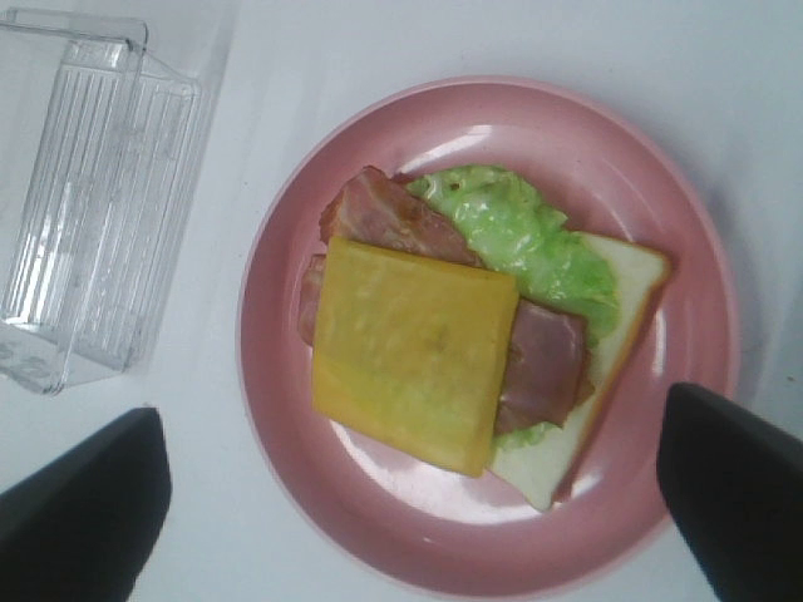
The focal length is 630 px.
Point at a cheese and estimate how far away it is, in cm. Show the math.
Position in the image: (410, 326)
Endpoints: (392, 445), (425, 258)
Size in the image = √((425 - 392)² + (445 - 258)²) = 190 px
Actual size ≈ 8.0 cm
Distance = focal length × actual size / size in the image = 630 × 8.0 / 190 = 26.5 cm
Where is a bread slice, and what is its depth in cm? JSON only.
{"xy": [533, 460], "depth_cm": 24.7}
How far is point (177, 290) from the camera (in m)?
0.357
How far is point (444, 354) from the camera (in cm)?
25.4
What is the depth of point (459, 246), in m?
0.259
